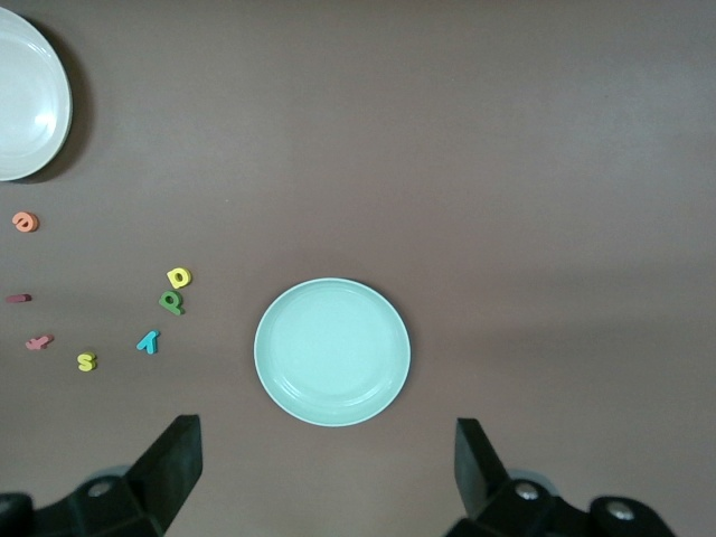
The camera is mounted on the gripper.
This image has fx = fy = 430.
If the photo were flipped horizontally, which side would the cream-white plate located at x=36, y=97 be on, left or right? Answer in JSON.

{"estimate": "right"}

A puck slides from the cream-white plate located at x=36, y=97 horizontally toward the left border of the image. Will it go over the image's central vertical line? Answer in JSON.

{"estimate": "no"}

